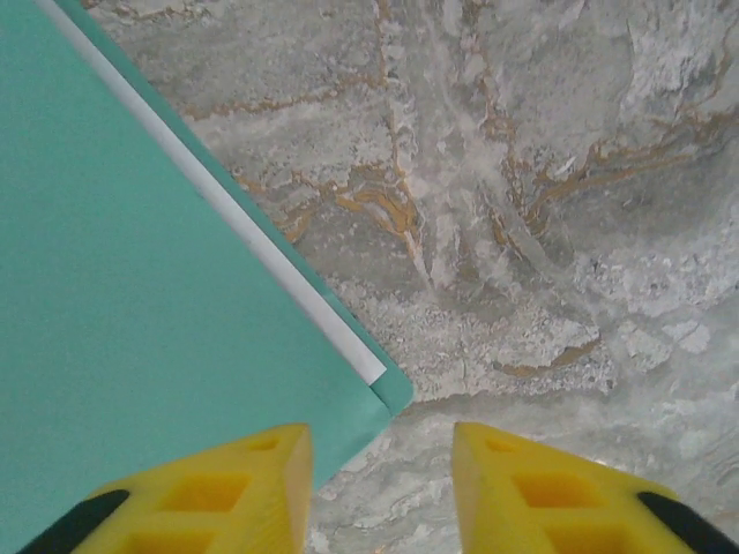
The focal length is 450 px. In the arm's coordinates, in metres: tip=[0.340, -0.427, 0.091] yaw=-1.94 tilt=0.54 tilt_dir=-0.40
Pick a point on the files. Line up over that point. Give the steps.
Files: at (225, 207)
Where the gripper would land: (378, 395)
Offset right in the image ≈ -0.055 m
Offset up in the image ≈ 0.067 m
Image right, in the arm's axes = (cos(yaw), sin(yaw)) = (cos(-1.94), sin(-1.94)) = (-0.361, -0.933)
Image up, in the arm's axes = (-sin(yaw), cos(yaw)) = (0.933, -0.361)
Move = offset right × image right + offset up × image up = -0.055 × (-0.361, -0.933) + 0.067 × (0.933, -0.361) = (0.082, 0.027) m
Goal = tip + move = (0.340, -0.427) + (0.082, 0.027) = (0.422, -0.400) m
Length of the move = √(0.082² + 0.027²) = 0.086 m
Already lined up (within 0.02 m)? 0.086 ≥ 0.02, so no
